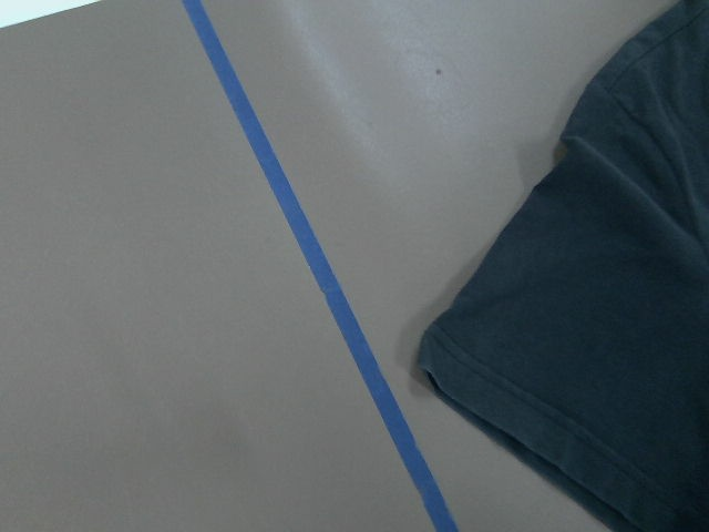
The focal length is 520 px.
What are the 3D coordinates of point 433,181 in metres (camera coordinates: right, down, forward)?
(0.045, -0.051, 0.297)

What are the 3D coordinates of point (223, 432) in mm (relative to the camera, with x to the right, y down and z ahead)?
(-63, 78, 245)

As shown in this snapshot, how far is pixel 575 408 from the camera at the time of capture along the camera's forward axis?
269 millimetres

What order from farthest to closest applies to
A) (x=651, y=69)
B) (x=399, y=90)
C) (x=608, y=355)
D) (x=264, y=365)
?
(x=651, y=69) > (x=399, y=90) > (x=608, y=355) > (x=264, y=365)

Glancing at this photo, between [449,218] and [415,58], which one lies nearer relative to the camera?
[449,218]

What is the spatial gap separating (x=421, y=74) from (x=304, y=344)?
17.8 cm

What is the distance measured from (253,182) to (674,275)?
9.63 inches

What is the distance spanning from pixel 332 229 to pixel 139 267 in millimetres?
101

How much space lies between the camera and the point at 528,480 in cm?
25.8

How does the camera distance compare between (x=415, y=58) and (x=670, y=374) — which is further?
(x=415, y=58)

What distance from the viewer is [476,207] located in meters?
0.30

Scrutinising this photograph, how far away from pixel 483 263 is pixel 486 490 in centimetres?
11.6

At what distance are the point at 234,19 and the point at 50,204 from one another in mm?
150

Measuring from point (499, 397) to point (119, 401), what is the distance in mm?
187

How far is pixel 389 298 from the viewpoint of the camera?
0.27 metres

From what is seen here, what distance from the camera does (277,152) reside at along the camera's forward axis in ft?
0.95

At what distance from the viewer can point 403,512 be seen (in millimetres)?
246

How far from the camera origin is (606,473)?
0.26m

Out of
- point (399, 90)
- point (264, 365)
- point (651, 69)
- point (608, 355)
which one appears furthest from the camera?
point (651, 69)

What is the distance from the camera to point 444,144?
30.4cm

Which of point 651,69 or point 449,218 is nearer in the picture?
point 449,218

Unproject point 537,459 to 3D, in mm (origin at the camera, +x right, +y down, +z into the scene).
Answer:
(93, 97, 262)

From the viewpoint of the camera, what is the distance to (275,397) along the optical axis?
253mm
